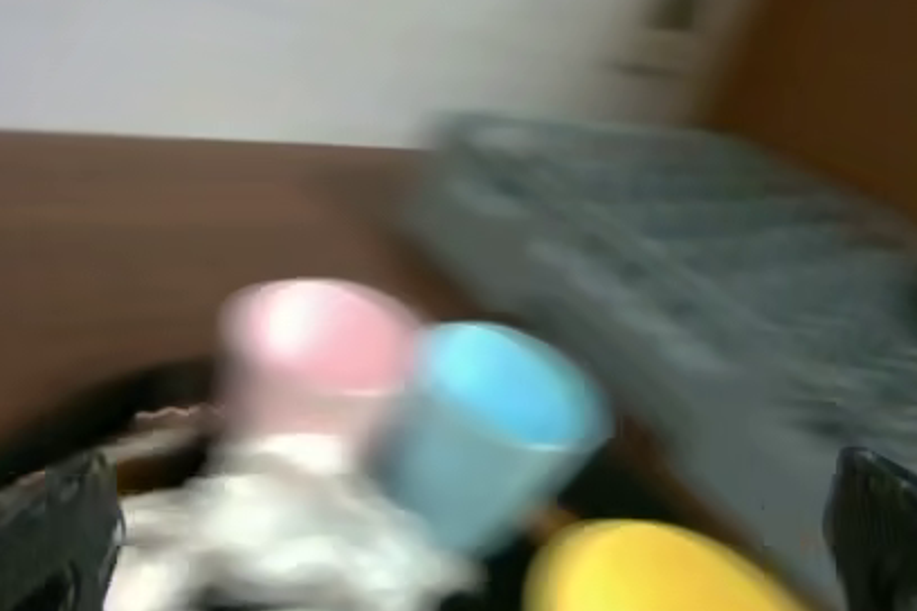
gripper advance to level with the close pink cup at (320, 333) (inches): 8.3
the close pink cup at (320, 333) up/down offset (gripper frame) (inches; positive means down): 4.7
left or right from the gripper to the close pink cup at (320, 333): left
